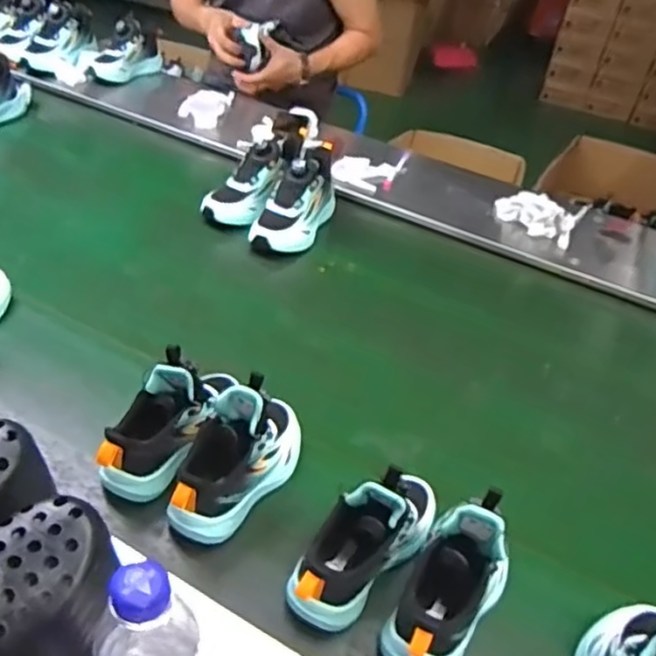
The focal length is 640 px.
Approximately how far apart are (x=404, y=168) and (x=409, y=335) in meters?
0.433

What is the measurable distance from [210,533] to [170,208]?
25.67 inches

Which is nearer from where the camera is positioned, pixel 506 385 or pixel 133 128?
pixel 506 385

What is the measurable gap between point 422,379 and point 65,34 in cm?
119.8

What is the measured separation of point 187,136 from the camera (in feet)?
4.247

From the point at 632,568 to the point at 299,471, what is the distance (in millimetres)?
355

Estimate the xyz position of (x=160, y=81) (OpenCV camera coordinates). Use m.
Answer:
(-0.411, -0.587, 1.630)

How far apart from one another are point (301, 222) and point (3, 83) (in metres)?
0.718

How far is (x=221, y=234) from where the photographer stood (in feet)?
3.482

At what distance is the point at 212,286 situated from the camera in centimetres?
97.9

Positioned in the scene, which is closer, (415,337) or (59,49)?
(415,337)

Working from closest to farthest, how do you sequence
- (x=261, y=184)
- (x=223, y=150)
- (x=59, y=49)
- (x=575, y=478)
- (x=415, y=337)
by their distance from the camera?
1. (x=575, y=478)
2. (x=415, y=337)
3. (x=261, y=184)
4. (x=223, y=150)
5. (x=59, y=49)

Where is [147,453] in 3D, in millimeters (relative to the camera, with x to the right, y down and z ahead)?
(-180, 125, 616)

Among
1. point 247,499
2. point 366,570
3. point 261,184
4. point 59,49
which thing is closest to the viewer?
point 366,570

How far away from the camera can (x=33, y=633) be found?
1.312 feet

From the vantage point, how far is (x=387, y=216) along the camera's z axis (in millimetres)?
1208

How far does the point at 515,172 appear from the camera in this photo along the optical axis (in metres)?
1.956

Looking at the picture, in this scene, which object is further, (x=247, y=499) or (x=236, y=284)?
(x=236, y=284)

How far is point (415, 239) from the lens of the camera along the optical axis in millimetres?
1145

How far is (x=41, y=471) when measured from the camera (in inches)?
19.62

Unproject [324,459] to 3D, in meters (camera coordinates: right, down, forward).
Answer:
(-0.004, 0.151, 0.719)

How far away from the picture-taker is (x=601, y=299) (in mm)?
1056

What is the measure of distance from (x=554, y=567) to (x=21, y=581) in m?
0.491
